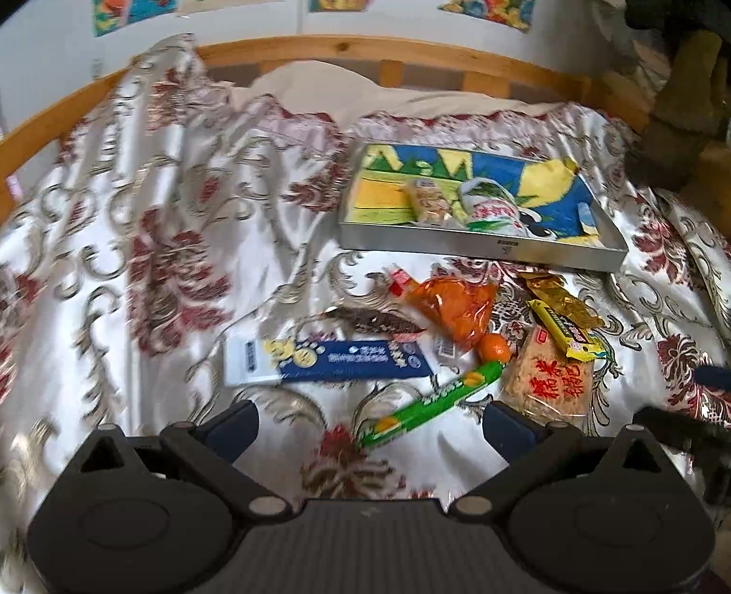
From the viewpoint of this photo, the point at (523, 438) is 3.8 inches away.
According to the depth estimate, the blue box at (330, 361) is 10.5 inches from the camera.
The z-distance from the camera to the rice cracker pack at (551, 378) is 10.4 inches.
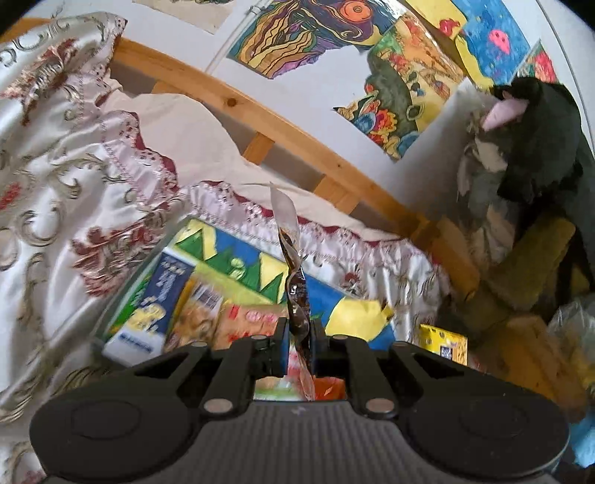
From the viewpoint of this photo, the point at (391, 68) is 21.4 inches away.
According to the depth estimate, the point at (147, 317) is 8.1 inches from the camera.
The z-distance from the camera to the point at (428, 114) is 24.6 inches.
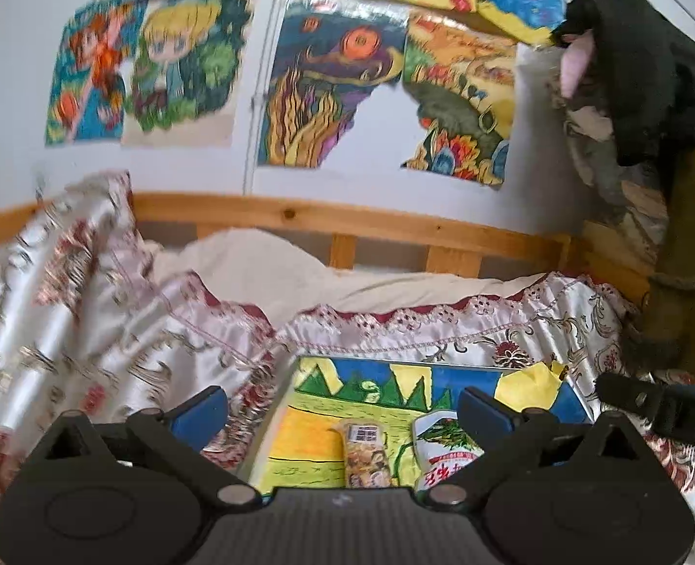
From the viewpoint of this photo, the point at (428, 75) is 25.5 inches away.
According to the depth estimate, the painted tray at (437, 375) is 17.6 inches from the camera.
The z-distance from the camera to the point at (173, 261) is 21.6 inches.
